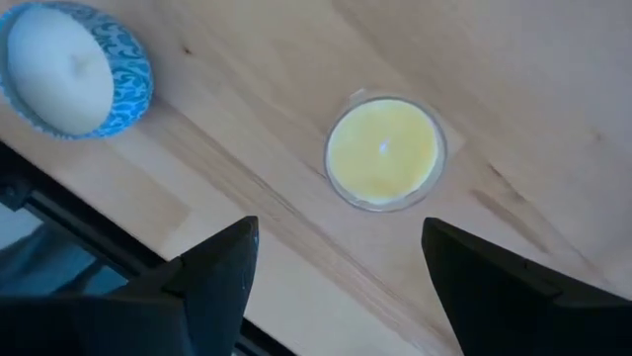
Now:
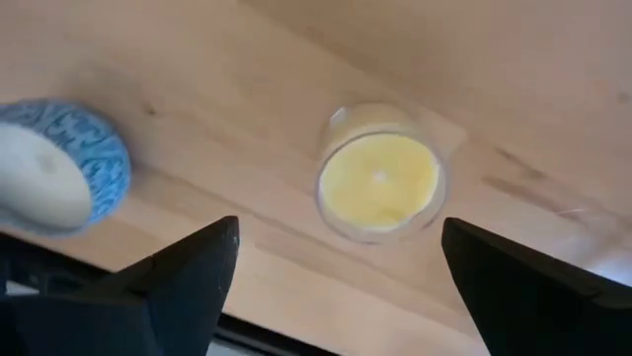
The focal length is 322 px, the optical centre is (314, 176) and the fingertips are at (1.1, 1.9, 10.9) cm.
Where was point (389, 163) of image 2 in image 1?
[396, 135]
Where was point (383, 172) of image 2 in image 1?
[388, 143]
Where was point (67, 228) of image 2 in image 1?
[72, 135]
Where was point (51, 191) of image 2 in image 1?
[74, 90]
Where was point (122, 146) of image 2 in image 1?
[151, 74]
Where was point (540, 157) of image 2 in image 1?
[525, 182]
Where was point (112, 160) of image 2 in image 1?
[140, 79]
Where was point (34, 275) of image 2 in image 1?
[12, 187]
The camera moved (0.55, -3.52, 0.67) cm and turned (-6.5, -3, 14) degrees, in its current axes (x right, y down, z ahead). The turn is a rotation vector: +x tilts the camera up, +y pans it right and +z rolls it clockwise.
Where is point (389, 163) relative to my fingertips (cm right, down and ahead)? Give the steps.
Match in image 1: (396, 135)
Lens distortion: small
With the camera's turn undone = (396, 135) rotated by (6.5, 3, -14) degrees = (399, 75)
Parallax in y = 75 - 163 = -88 px
Pixels from centre = 75 - 176 = -101 px
Depth = (focal length * move down - pixels from centre * move ahead) / parallax = (322 * (-3.52) - (-101) * 0.67) / (-88) = (-1133.44 - (-67.67)) / (-88) = -1065.77 / (-88) = 12.1 cm
Right of the camera = (x - centre x) * depth / focal length = (389 - 314) * 12.1 / 322 = 2.8 cm
Down from the camera = (y - centre y) * depth / focal length = (163 - 176) * 12.1 / 322 = -0.5 cm
From the fingertips = (right, down, depth) - fingertips = (2.8, -0.5, 12.1) - (1.1, 1.9, 10.9) = (1.7, -2.4, 1.2) cm
Is that point where the fingertips would close? no
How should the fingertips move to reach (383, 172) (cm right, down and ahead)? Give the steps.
Match in image 1: (388, 143)
Lens distortion: small
With the camera's turn undone = (388, 143) rotated by (6.5, 3, -14) degrees = (392, 85)
Parallax in y = 85 - 172 = -87 px
Pixels from centre = 85 - 176 = -91 px
Depth = (focal length * move down - pixels from centre * move ahead) / parallax = (322 * (-3.52) - (-91) * 0.67) / (-87) = (-1133.44 - (-60.97)) / (-87) = -1072.47 / (-87) = 12.3 cm
Right of the camera = (x - centre x) * depth / focal length = (383 - 314) * 12.3 / 322 = 2.6 cm
Down from the camera = (y - centre y) * depth / focal length = (172 - 176) * 12.3 / 322 = -0.2 cm
From the fingertips = (right, down, depth) - fingertips = (2.6, -0.2, 12.3) - (1.1, 1.9, 10.9) = (1.5, -2.1, 1.4) cm
Is that point where the fingertips would close? no
